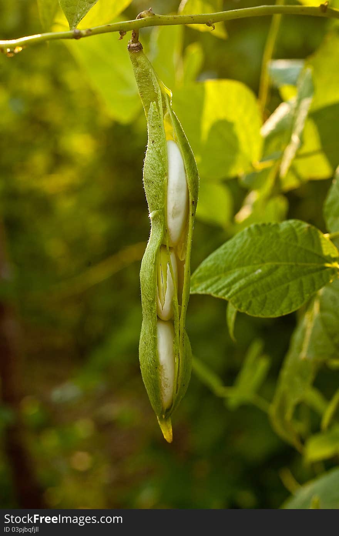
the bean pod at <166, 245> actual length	12 cm.
